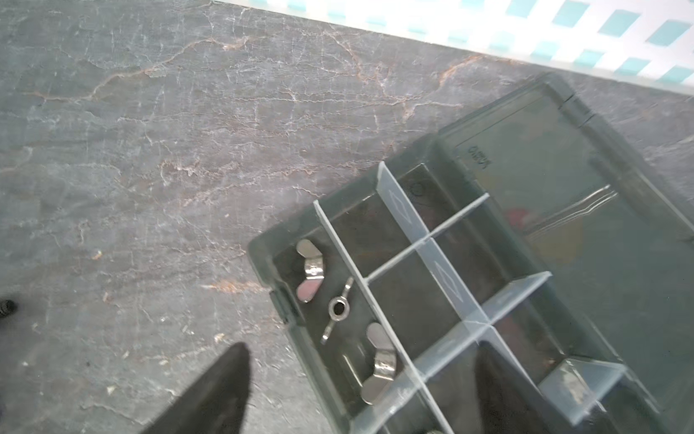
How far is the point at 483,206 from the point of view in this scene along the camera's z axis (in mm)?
245

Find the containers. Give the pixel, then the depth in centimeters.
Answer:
[266,249], 25.3 centimeters

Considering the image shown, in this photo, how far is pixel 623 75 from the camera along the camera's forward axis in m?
0.369

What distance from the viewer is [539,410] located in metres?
0.064

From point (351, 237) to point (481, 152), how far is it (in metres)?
0.161

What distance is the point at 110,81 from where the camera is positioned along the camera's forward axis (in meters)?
0.343

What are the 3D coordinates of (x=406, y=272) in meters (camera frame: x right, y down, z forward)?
(0.057, 0.048, 0.265)

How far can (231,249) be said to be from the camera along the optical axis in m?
0.280

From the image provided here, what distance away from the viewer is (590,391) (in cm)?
19.3

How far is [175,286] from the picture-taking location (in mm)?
271

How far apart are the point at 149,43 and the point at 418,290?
16.87 inches

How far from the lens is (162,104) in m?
0.332

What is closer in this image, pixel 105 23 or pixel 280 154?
pixel 280 154

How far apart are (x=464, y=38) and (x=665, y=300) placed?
36.5cm

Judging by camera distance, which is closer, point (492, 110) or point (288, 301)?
point (288, 301)

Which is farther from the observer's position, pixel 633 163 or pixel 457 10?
pixel 457 10

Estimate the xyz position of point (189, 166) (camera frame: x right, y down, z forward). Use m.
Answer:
(-0.167, -0.051, 0.308)

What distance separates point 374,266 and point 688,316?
0.985 feet
